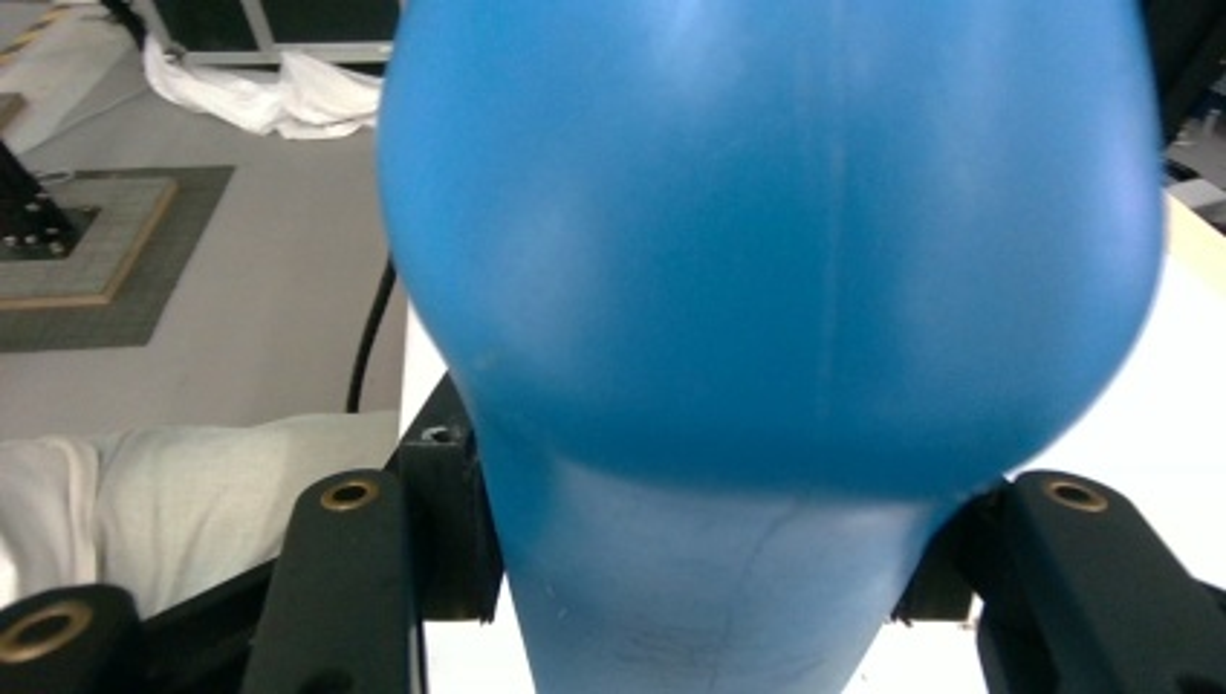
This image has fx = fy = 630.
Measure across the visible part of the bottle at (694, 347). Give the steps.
Physical span ≈ 5.0 cm
Opposite edges: (440, 347), (1132, 347)
Apparent span = 1132 - 440 = 692 px
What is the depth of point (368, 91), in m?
1.741
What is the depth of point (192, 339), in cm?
122.5
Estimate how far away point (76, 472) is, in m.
0.398
